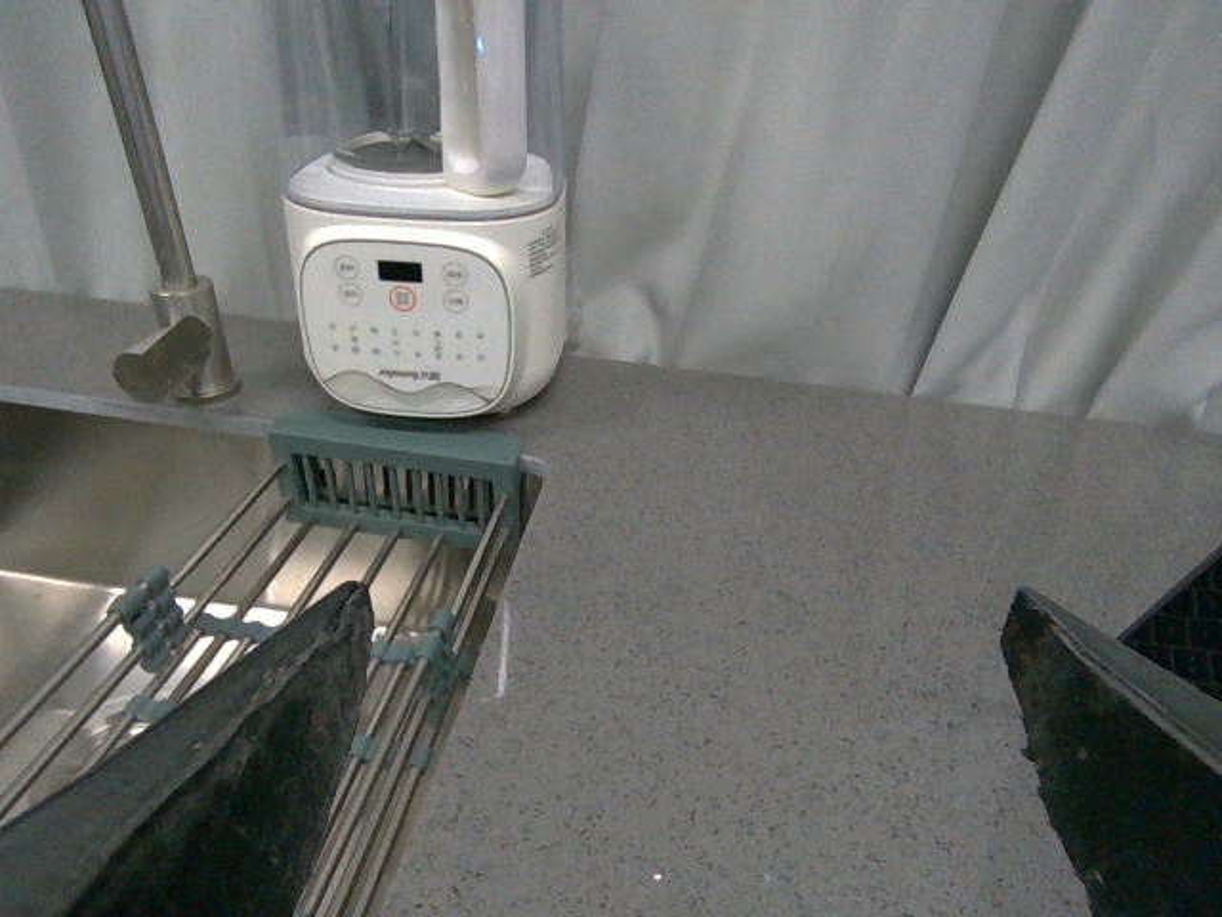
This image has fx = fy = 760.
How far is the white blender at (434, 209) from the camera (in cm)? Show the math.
Actual size ~ 19.1 cm
Edge pixels: (285, 209), (564, 209)
Size in pixels = 564 - 285 = 279 px
Distance = focal length * actual size / size in pixels = 760 * 19.1 / 279 = 52.0 cm
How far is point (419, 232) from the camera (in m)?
0.500
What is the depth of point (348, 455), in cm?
57.6
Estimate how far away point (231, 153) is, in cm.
66.1
